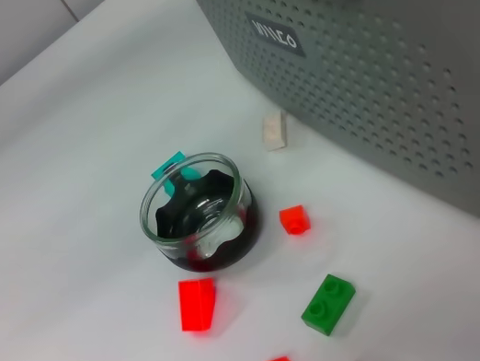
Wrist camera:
To slide the green block @ (336, 292) to the horizontal centre of the photo, which way should it move, right or left?
left

A person faces the camera. To push the green block @ (336, 292) toward the larger red block @ (197, 293), which way should they slide it, their left or right?
right

